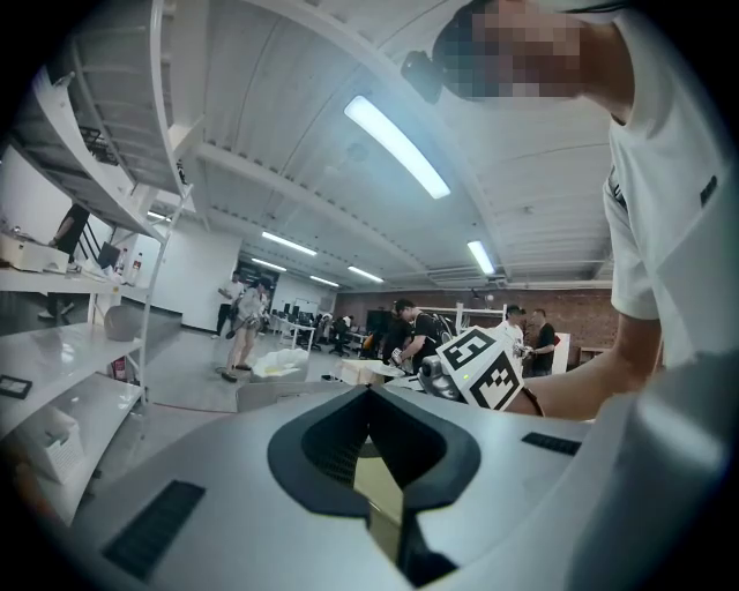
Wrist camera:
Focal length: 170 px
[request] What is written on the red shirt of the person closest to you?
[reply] The person closest to me is wearing a white shirt, not a red one.
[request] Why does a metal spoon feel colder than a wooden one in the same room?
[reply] Metal conducts heat away from your hand faster than wood does, so it feels colder even at the same temperature.
[request] Find the depth of pixel (473,293). Give it in meters. Answer in JSON.
[reply] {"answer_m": 3.81}
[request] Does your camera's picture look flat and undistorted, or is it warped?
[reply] The picture is warped by a wide fisheye-style lens, with straight lines bending and the corners going dark.
[request] What distance is the spot at pixel (278,396) from the camera at (meters)? Answer in JSON.
[reply] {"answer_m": 0.32}
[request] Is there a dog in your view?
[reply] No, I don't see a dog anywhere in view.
